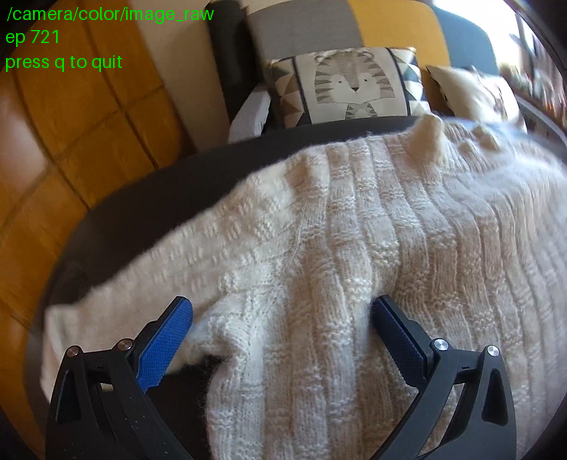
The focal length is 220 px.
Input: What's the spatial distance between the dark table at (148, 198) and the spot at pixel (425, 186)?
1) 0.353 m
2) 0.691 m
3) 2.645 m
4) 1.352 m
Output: 1
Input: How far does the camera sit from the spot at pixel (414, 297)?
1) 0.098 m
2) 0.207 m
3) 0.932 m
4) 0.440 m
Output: 1
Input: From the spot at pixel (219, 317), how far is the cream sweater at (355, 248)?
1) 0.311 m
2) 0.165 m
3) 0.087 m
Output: 3
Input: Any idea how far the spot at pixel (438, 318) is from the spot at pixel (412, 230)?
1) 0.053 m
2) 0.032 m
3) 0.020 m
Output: 1
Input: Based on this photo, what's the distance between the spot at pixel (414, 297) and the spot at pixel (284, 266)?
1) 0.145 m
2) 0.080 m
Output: 2
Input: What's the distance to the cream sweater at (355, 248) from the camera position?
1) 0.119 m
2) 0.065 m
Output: 1
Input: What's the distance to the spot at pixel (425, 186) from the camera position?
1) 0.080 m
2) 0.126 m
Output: 2
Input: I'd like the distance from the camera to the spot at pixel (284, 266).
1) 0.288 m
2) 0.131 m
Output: 2
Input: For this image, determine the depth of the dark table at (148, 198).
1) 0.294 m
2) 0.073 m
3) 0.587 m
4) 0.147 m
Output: 1
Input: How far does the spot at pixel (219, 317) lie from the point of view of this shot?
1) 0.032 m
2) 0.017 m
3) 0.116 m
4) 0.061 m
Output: 3
